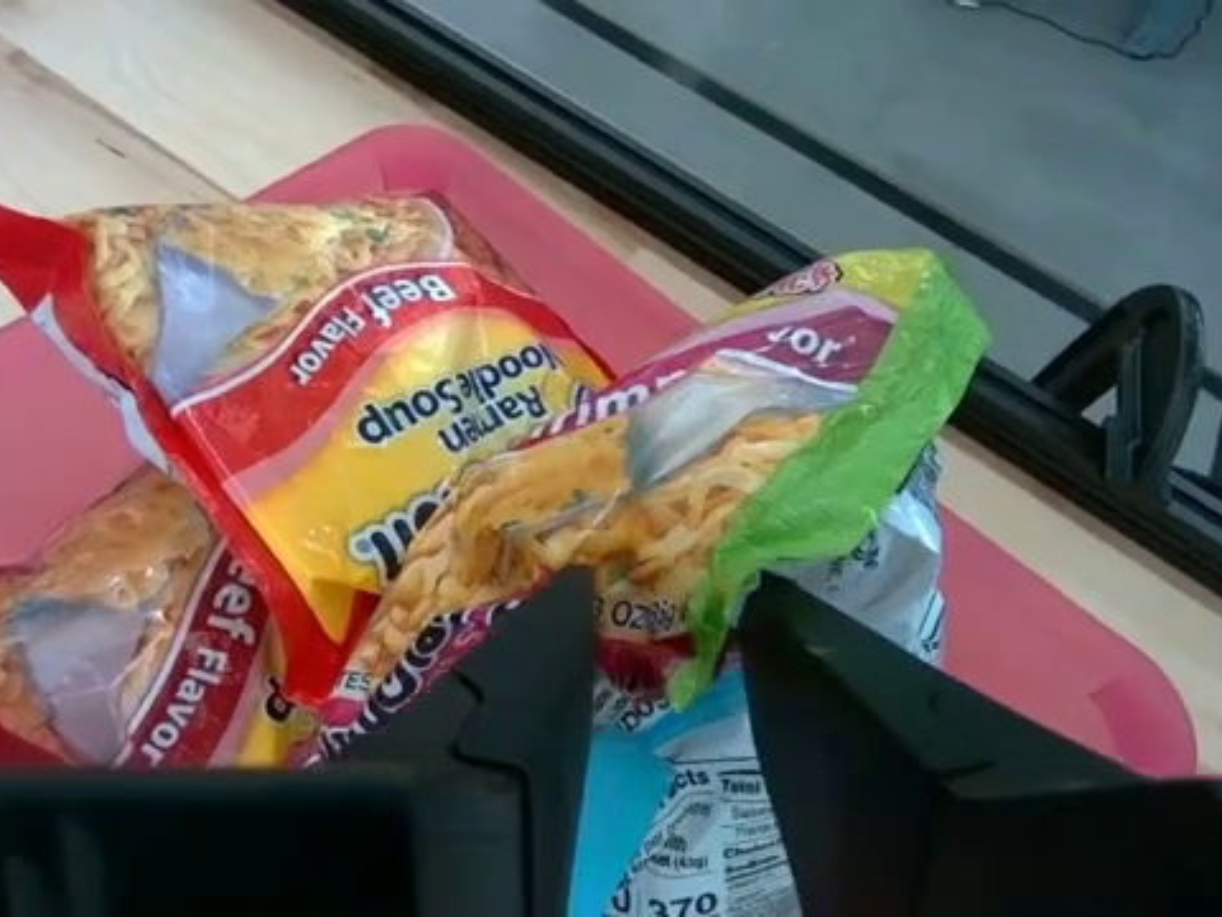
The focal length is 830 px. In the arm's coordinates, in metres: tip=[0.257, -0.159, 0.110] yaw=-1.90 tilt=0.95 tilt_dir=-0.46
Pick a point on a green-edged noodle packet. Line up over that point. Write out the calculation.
Green-edged noodle packet: pixel (800, 436)
Going straight down, the gripper lands at: (674, 602)
Gap right in the picture ≈ 0.014 m
Gap up in the picture ≈ 0.020 m
Picture right, in the arm's axes = (cos(yaw), sin(yaw)) = (cos(-1.90), sin(-1.90)) = (-0.323, -0.946)
Picture up, in the arm's axes = (-sin(yaw), cos(yaw)) = (0.946, -0.323)
Move = gap right × picture right + gap up × picture up = 0.014 × (-0.323, -0.946) + 0.020 × (0.946, -0.323) = (0.014, -0.020) m
Goal = tip + move = (0.257, -0.159) + (0.014, -0.020) = (0.271, -0.179) m
Length of the move = √(0.014² + (-0.020)²) = 0.024 m
Lined up before the move (within 0.02 m)? 0.024 ≥ 0.02, so no
